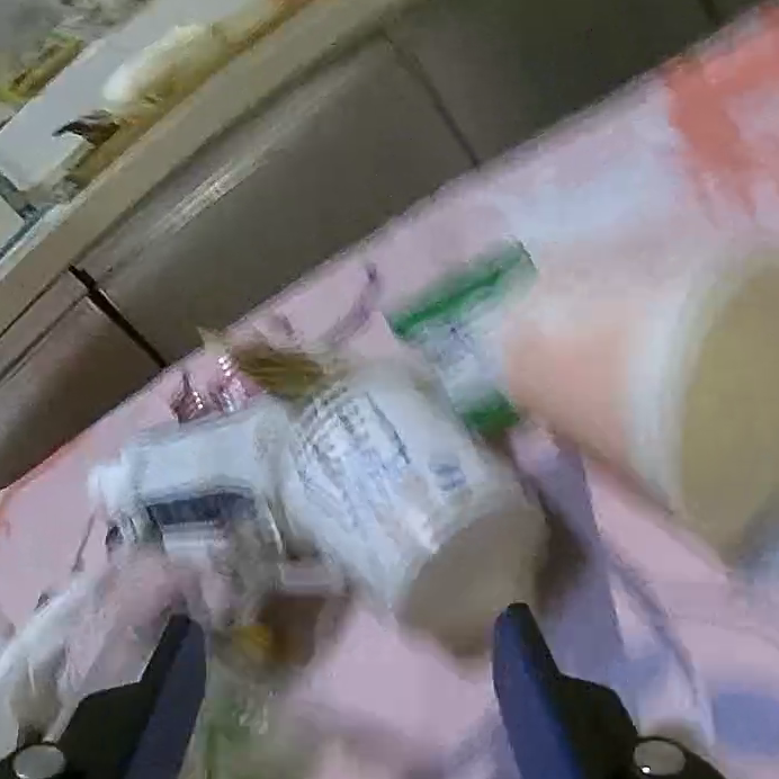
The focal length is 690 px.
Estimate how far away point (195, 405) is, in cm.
42.7
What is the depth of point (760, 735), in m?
0.13
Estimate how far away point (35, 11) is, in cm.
95.3
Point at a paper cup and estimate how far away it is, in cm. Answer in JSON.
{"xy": [430, 525], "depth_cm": 16.8}
